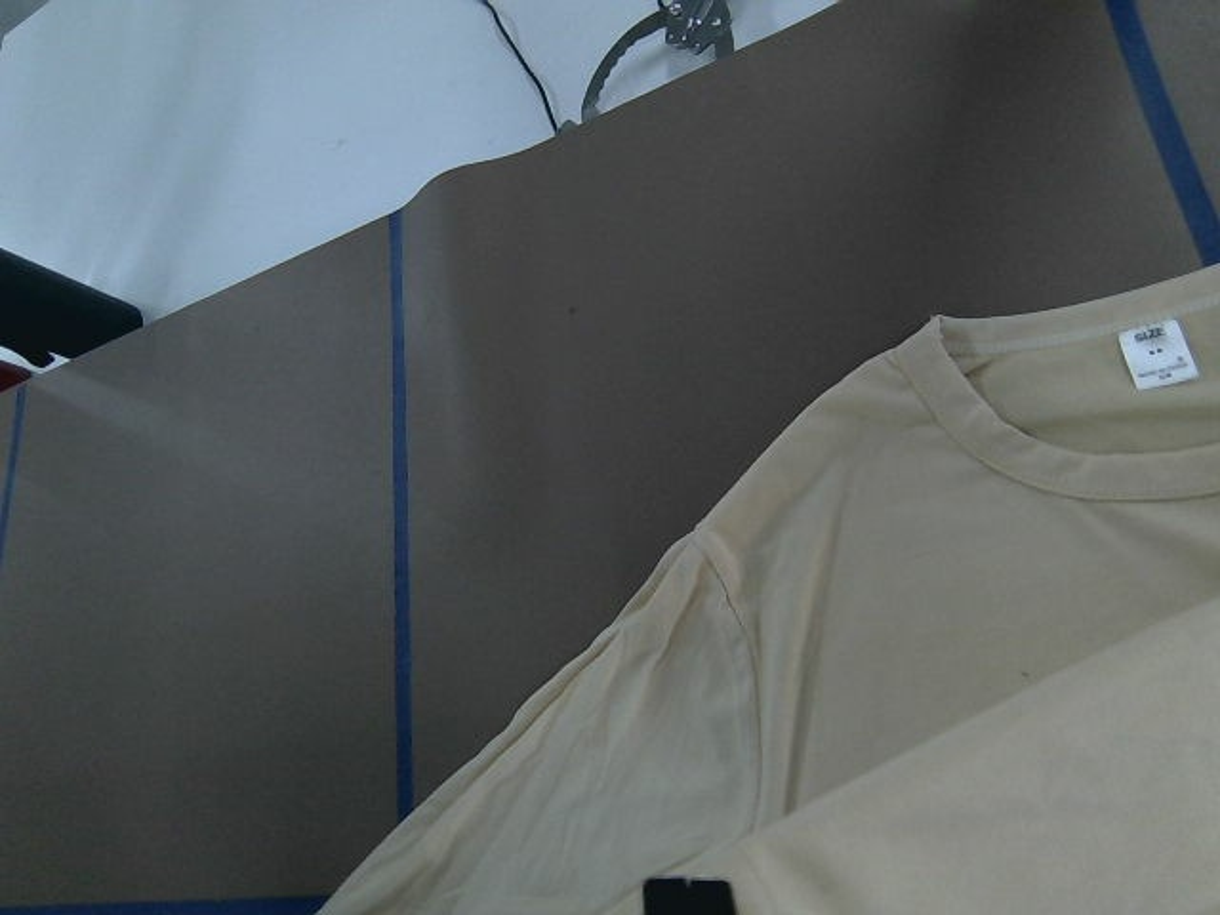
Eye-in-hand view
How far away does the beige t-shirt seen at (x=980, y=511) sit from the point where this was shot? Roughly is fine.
about 14 inches
